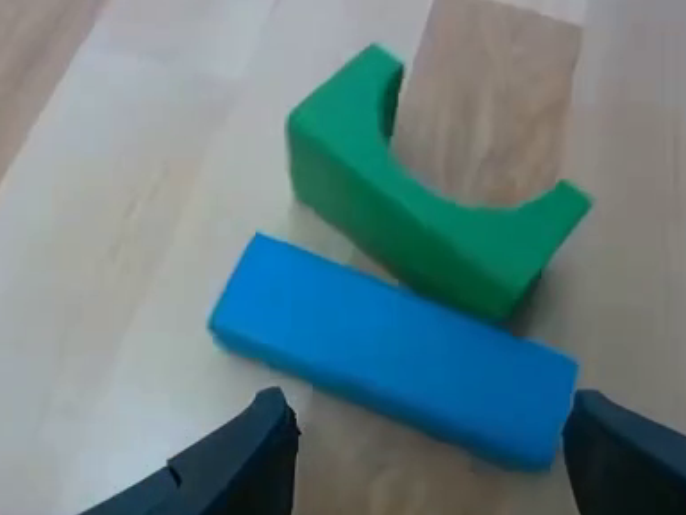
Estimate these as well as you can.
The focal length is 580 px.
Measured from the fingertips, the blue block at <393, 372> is 13 mm away.
